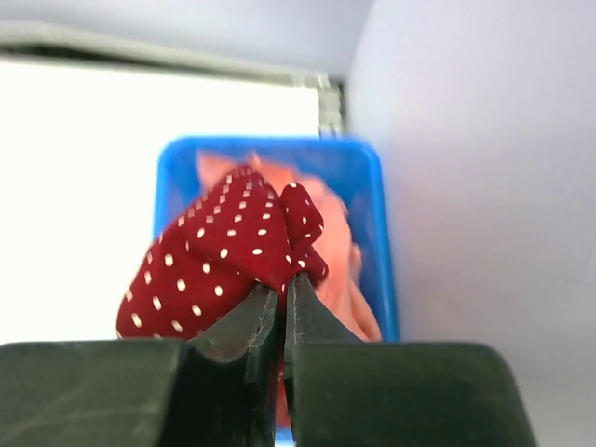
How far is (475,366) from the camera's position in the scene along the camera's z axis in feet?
0.105

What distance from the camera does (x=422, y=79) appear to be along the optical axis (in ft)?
1.328

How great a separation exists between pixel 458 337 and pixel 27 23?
80.7 cm

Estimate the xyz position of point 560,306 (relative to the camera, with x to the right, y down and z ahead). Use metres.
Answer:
(0.163, 0.050, 0.227)

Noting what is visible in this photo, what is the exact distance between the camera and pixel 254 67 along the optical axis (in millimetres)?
666

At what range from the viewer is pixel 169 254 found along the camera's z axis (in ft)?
0.452

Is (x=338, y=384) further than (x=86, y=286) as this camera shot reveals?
No

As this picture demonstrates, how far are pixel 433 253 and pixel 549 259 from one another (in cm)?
15.1

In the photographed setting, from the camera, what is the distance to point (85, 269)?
0.564 meters

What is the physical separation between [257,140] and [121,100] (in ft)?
1.059

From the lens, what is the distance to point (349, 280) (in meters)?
0.495

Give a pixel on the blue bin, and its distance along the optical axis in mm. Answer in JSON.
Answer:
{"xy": [178, 178], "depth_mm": 499}

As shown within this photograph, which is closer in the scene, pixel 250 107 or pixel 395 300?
pixel 395 300

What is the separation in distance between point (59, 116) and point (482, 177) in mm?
687

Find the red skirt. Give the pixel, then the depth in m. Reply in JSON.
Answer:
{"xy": [215, 262], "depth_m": 0.131}

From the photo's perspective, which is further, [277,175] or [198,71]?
[198,71]

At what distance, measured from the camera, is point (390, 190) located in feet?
1.645

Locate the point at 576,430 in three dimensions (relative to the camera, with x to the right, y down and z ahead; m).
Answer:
(0.165, 0.122, 0.217)

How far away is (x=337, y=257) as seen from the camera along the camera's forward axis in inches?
20.10
